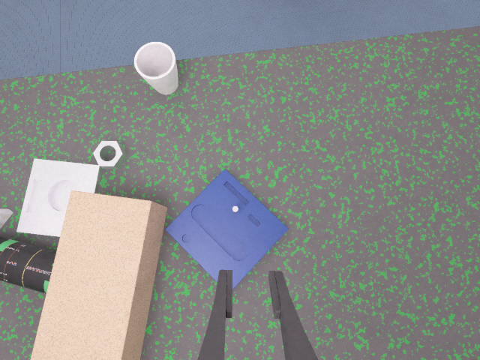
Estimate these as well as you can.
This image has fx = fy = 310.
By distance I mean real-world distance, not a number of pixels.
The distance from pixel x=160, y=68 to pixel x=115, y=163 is 16.7 cm.
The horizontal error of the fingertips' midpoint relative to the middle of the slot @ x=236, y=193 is 8.2 cm.
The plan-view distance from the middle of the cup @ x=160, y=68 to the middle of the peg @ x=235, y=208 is 23.5 cm.
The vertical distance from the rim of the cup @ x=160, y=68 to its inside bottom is 6.2 cm.
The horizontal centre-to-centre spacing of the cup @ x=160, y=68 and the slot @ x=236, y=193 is 21.4 cm.
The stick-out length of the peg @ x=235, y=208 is 2.1 cm.
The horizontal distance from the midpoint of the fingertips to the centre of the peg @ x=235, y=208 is 5.8 cm.
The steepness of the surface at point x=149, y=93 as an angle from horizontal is 0 deg.
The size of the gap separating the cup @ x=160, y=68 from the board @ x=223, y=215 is 15.0 cm.
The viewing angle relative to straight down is 11 deg.
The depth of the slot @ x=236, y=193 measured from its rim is 0.5 cm.
